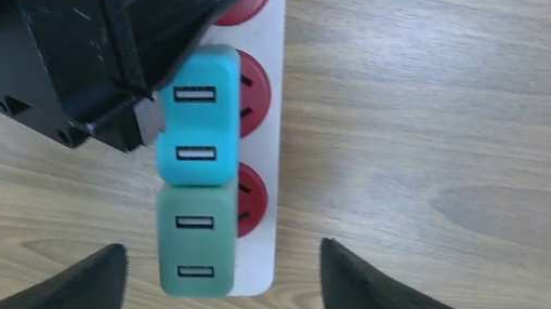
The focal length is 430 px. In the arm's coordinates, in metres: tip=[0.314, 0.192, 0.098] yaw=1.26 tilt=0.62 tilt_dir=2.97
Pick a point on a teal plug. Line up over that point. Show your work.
Teal plug: at (197, 216)
Where the gripper would land: (221, 253)
Error right in the image: about -0.008 m
Error up in the image: about 0.014 m
Image right, in the arm's axes = (cos(yaw), sin(yaw)) = (cos(1.26), sin(1.26)) = (0.306, 0.952)
Image up, in the arm's axes = (-sin(yaw), cos(yaw)) = (-0.952, 0.306)
Move = error right * image right + error up * image up = -0.008 * (0.306, 0.952) + 0.014 * (-0.952, 0.306) = (-0.016, -0.003) m
Target = tip + move = (0.314, 0.192) + (-0.016, -0.003) = (0.298, 0.189) m
Length of the move = sqrt((-0.016)^2 + (-0.003)^2) = 0.016 m
Lined up before the move (within 0.02 m)? 0.016 < 0.02, so yes
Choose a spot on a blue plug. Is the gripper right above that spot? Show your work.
Blue plug: at (199, 139)
Where the gripper would land: (221, 253)
Error right in the image: about -0.007 m
Error up in the image: about 0.040 m
Image right, in the arm's axes = (cos(yaw), sin(yaw)) = (cos(1.26), sin(1.26)) = (0.306, 0.952)
Image up, in the arm's axes = (-sin(yaw), cos(yaw)) = (-0.952, 0.306)
Move = error right * image right + error up * image up = -0.007 * (0.306, 0.952) + 0.040 * (-0.952, 0.306) = (-0.040, 0.006) m
Target = tip + move = (0.314, 0.192) + (-0.040, 0.006) = (0.274, 0.198) m
Length of the move = sqrt((-0.040)^2 + 0.006^2) = 0.040 m
Lined up (within 0.02 m)? 0.040 >= 0.02, so no
